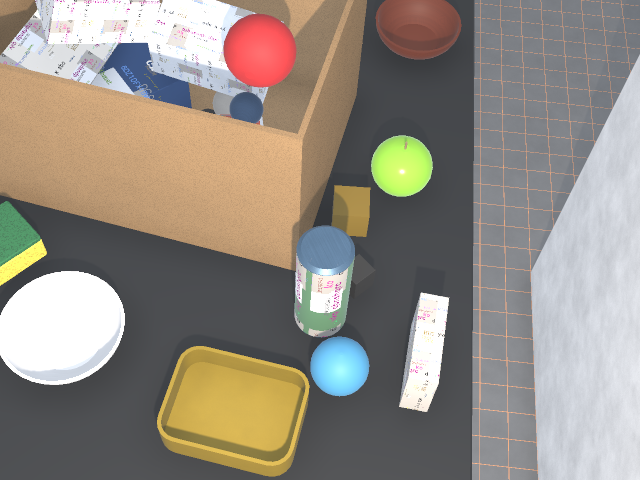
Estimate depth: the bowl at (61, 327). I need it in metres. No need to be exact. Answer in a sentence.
The bowl at (61, 327) lies at roughly 0.85 m from the camera.
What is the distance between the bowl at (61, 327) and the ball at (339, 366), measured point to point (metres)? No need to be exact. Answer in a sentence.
Taking depth into account, the bowl at (61, 327) and the ball at (339, 366) are 0.29 m apart.
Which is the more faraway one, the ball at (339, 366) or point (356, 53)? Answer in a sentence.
When the ball at (339, 366) and point (356, 53) are compared by camera distance, the farther is point (356, 53).
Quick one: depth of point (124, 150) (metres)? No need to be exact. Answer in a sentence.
Measured from the camera, point (124, 150) is 0.80 m away.
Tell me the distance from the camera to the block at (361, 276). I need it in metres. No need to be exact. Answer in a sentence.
From the lens, the block at (361, 276) is about 0.86 m away.
